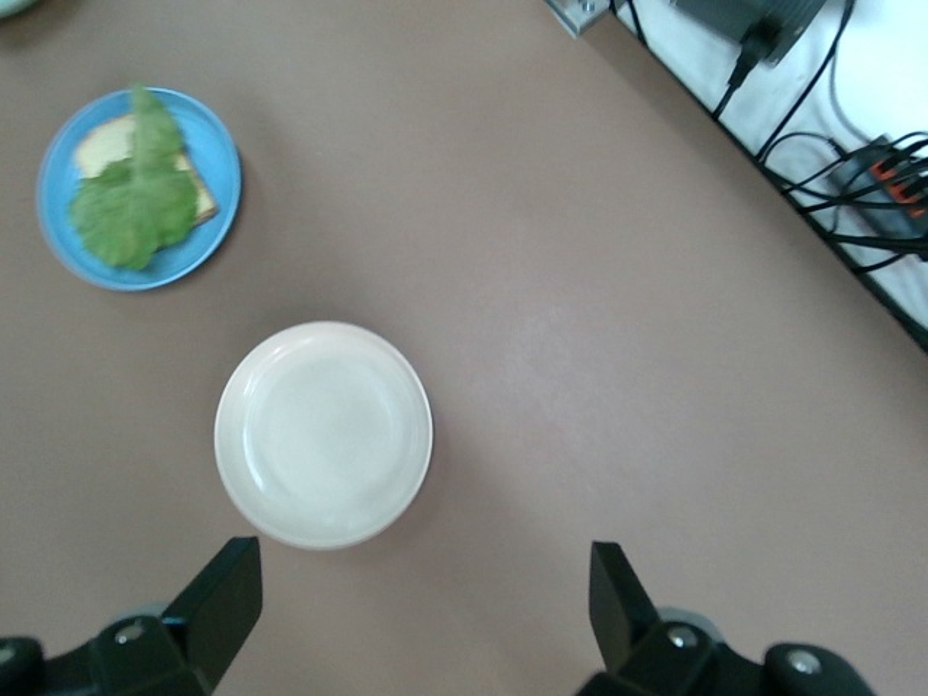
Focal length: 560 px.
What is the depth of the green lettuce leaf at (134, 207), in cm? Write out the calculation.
Real size ~ 14.2 cm
Edges: (106, 261), (177, 128)
Apparent size = sqrt((177 - 106)**2 + (261 - 128)**2) = 151 px
Depth = focal length * real size / apparent size = 560 * 14.2 / 151 = 52.7 cm
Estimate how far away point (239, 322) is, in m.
0.536
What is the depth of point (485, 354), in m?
0.518
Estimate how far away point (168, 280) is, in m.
0.516
